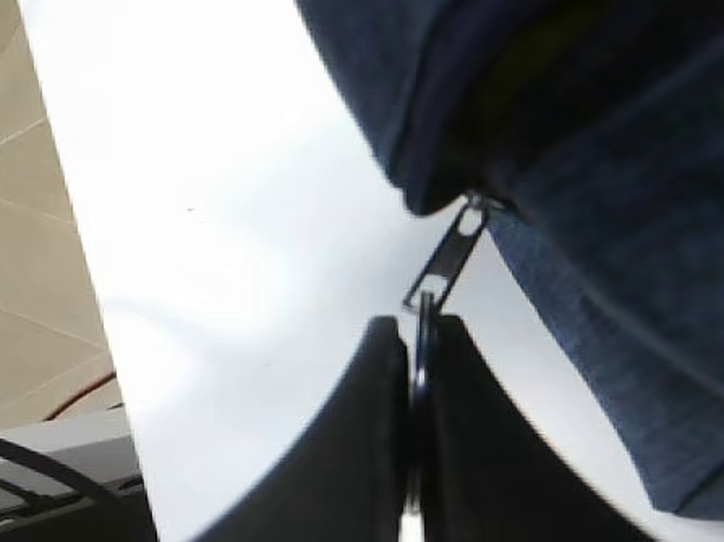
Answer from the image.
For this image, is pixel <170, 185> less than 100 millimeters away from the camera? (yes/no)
no

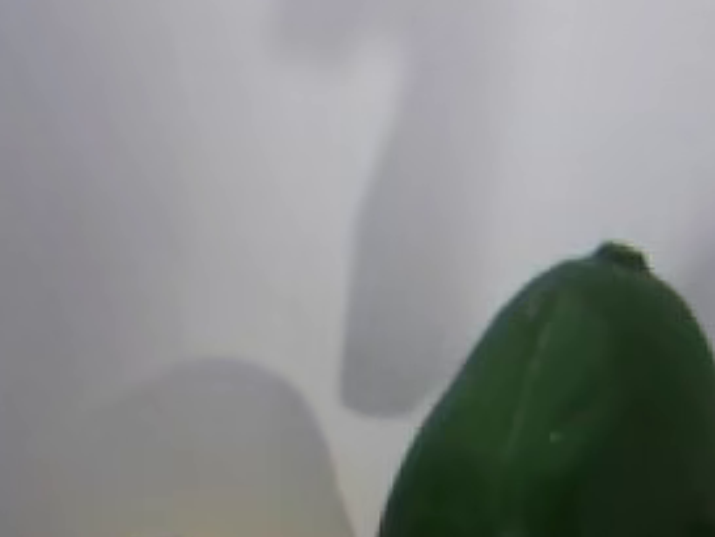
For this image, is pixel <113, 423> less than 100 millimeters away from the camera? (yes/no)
no

